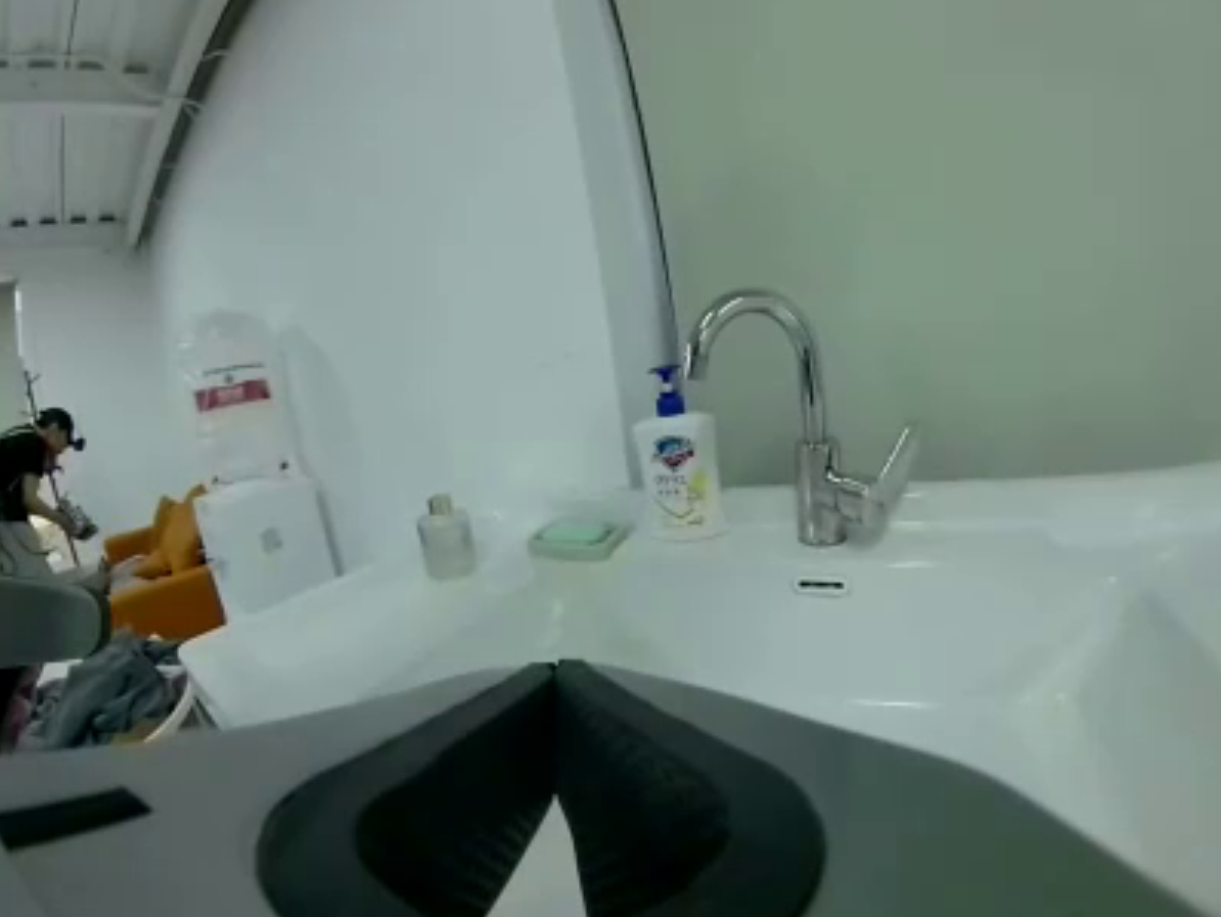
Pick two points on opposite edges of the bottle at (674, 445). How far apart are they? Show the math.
True size ≈ 19.8 cm
Endpoints: (665, 365), (686, 539)
Size in pixels = √((686 − 665)² + (539 − 365)²) = 175 px
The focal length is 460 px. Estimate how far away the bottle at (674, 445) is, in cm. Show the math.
Distance = focal length × true size ÷ size in pixels = 460 × 19.8 ÷ 175 = 52.0 cm
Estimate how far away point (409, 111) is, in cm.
77.9
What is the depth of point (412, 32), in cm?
73.8
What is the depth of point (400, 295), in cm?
87.9
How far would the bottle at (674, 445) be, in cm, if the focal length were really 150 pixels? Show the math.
Distance = focal length × true size ÷ size in pixels = 150 × 19.8 ÷ 175 = 17.0 cm
